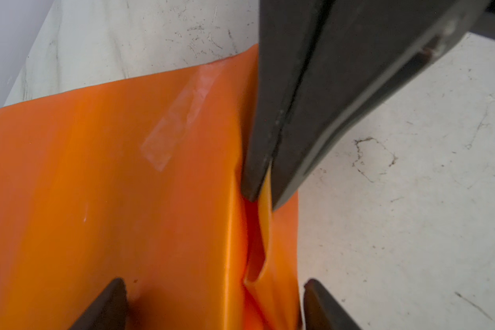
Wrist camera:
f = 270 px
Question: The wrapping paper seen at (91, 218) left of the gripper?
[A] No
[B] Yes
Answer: B

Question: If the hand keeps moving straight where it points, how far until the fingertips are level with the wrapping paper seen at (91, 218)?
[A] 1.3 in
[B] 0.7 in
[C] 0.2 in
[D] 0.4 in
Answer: A

